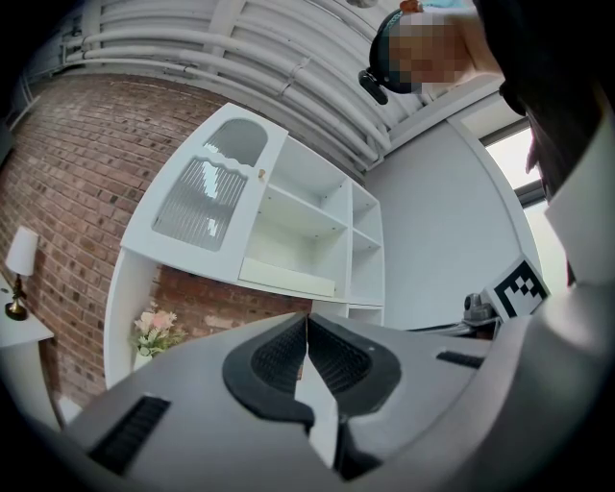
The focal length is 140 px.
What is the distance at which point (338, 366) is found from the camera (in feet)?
0.234

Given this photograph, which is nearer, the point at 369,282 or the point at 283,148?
the point at 283,148

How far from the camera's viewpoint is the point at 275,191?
20.22 inches

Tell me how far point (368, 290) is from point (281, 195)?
2.401 ft

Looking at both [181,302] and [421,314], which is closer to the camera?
[181,302]

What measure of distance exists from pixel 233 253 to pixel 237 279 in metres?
0.068

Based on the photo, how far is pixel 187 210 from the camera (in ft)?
1.027

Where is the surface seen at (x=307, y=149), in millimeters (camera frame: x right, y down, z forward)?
(0, -506, 692)

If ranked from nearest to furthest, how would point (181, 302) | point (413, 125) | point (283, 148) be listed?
point (181, 302) < point (283, 148) < point (413, 125)

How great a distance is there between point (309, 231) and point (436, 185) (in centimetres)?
124.6

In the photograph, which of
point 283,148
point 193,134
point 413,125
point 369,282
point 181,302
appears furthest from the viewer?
point 413,125

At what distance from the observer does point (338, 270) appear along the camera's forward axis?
64.3cm

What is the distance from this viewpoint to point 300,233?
79.4 centimetres

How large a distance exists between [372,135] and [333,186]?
2.793 feet

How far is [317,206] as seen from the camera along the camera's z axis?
0.976 metres

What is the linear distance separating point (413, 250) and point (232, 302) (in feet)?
4.391

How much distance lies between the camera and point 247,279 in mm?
362

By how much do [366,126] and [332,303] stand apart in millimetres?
1503

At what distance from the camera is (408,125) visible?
1.129 metres

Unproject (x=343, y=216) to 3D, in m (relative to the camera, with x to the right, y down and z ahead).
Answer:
(0.189, -0.147, 0.752)

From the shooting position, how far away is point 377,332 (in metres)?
0.071

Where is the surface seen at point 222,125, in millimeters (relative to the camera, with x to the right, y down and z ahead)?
(-330, -460, 417)

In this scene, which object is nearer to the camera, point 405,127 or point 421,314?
point 421,314
